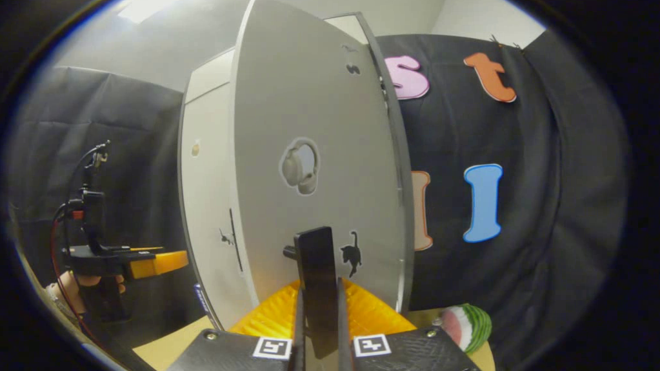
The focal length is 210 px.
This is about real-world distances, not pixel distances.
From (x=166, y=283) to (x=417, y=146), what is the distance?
3.790ft

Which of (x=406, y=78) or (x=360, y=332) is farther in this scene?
(x=406, y=78)

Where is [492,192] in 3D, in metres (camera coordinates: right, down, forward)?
(0.584, 0.018, 0.578)

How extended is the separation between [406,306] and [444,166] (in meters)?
0.529

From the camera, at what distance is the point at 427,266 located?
675mm

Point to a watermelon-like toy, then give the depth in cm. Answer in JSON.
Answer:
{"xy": [467, 327], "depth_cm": 38.6}

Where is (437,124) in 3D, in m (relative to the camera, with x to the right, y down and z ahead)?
(0.382, -0.250, 0.638)

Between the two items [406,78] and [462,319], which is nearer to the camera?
[462,319]

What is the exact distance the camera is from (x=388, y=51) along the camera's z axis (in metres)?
0.684

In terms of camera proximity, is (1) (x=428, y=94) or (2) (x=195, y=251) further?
(1) (x=428, y=94)

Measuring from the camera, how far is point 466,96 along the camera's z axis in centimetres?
58.4

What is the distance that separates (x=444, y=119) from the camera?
627 mm

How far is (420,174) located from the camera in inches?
26.45

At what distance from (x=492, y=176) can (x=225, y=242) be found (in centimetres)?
85.2

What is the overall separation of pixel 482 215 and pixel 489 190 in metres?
0.103

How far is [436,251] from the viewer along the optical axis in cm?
66.4

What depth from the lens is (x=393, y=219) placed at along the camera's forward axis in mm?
299

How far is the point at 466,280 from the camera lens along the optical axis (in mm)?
620
